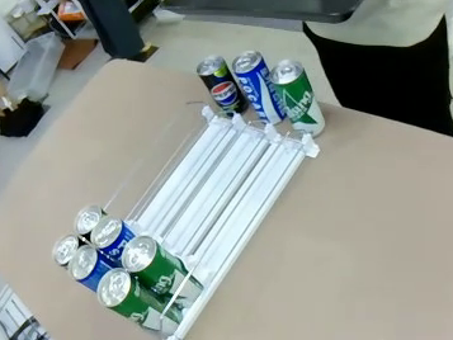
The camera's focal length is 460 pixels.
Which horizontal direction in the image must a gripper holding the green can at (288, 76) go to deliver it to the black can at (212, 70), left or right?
Left.

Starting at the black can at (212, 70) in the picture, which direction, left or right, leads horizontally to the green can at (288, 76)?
Right.

